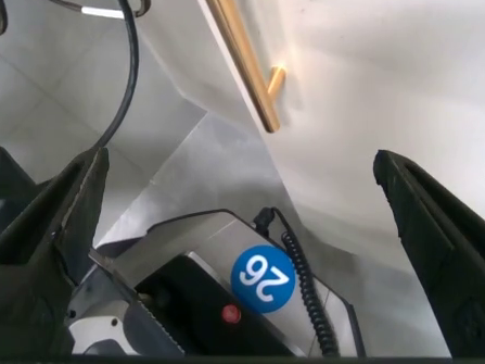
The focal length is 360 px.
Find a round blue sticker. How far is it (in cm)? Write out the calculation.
Pixel: (264, 273)
Endpoints: (240, 255), (286, 301)
Size in the image = sqrt((286 - 240)^2 + (301 - 255)^2) = 65 px
Physical size ≈ 11.0 cm
Depth = focal length * physical size / size in the image = 360 * 11.0 / 65 = 60.9 cm
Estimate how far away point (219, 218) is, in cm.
68.8
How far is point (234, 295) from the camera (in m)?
0.636
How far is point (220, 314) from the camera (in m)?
0.622
